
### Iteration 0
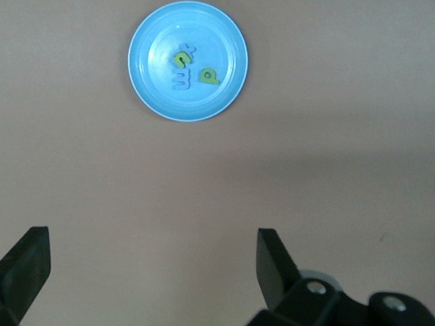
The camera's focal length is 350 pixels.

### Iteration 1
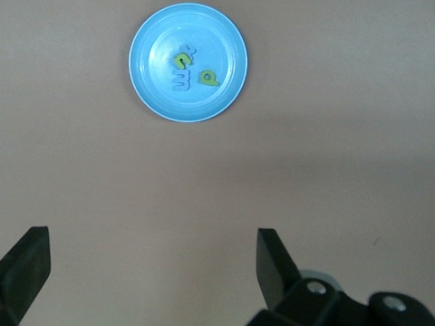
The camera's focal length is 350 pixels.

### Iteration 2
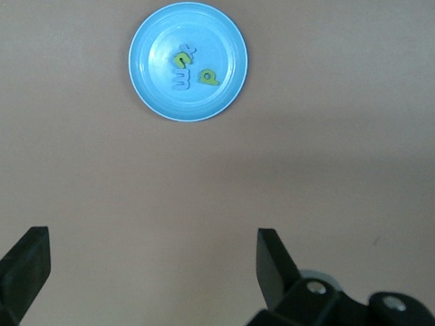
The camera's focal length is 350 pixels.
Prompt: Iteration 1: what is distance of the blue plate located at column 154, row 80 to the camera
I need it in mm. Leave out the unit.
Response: 613

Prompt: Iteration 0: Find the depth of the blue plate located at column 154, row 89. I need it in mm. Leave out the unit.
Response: 606

